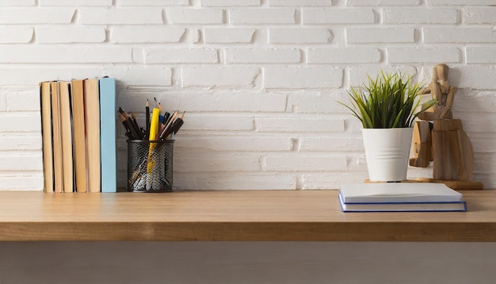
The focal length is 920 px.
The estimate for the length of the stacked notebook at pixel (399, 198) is 0.21 meters.
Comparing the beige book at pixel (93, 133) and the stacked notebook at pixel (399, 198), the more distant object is the beige book.
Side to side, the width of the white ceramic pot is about 0.10 meters.
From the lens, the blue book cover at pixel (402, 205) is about 1.49 meters away.
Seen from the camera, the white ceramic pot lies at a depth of 1.69 meters.
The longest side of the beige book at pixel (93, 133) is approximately 0.21 meters.
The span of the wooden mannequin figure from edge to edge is 0.10 meters.
